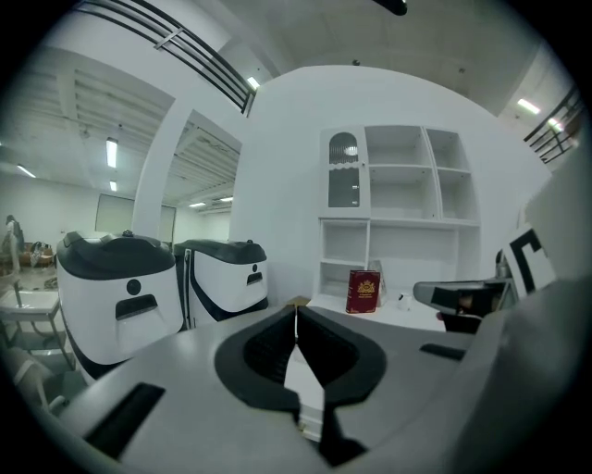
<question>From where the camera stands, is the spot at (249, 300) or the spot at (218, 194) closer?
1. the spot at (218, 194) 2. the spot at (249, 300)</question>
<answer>2</answer>
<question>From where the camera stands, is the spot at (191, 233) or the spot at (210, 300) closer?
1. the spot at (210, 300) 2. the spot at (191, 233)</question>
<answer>1</answer>
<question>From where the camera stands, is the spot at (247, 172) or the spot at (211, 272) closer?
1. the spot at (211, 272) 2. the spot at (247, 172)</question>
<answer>1</answer>
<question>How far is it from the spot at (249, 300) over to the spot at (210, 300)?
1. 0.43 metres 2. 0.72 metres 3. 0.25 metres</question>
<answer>3</answer>
